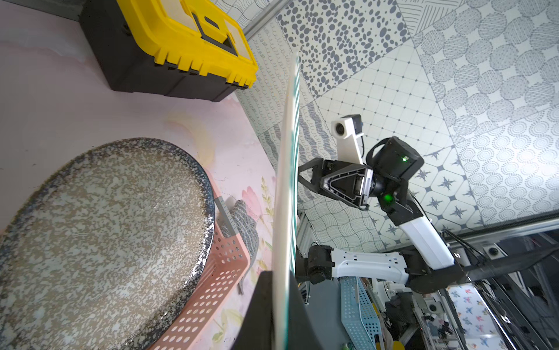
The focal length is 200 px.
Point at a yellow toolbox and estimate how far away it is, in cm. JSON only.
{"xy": [169, 47], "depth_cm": 32.8}
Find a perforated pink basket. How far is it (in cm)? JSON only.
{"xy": [228, 263], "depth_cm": 40.7}
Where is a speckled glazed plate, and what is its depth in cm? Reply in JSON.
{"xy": [107, 242], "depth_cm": 23.4}
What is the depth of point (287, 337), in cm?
6.2
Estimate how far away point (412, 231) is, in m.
0.416
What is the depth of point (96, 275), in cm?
22.5
